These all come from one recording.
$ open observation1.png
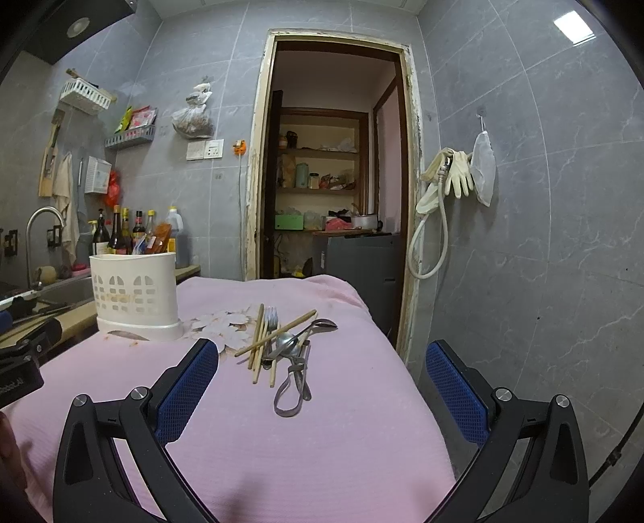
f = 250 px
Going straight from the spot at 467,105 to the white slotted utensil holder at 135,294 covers 118.6 cm.
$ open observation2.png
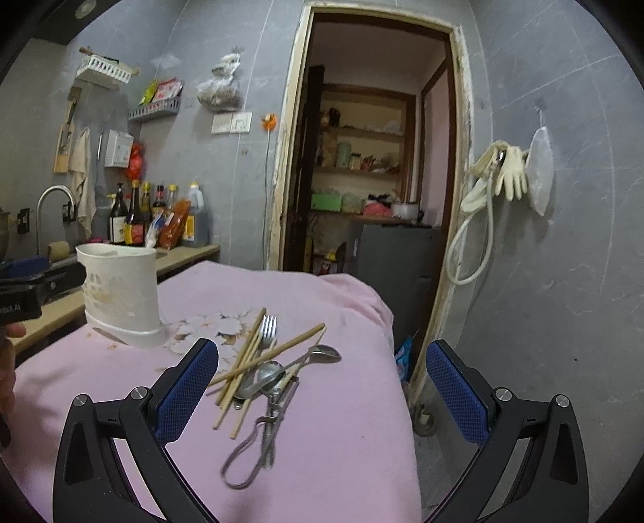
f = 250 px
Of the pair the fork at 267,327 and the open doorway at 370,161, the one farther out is the open doorway.
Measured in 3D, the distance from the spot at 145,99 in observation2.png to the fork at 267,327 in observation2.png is 115.9 cm.
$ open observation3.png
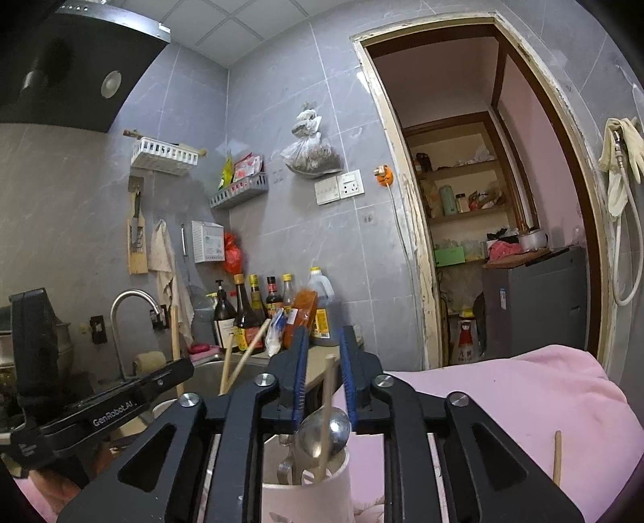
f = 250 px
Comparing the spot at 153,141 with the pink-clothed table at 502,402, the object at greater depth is the spot at 153,141.
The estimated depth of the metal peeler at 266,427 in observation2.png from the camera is 19.3 cm.
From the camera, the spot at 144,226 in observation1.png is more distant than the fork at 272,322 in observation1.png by 48.6 cm.
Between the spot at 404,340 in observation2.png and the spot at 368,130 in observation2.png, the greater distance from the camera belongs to the spot at 368,130 in observation2.png.
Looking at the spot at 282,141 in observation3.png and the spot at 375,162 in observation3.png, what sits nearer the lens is the spot at 375,162 in observation3.png.
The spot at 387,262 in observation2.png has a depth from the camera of 128.1 cm.
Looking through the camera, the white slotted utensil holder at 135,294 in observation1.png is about 29.2 cm away.
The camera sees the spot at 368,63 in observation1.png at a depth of 145.4 cm.
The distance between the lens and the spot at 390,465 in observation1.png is 13.7 cm.
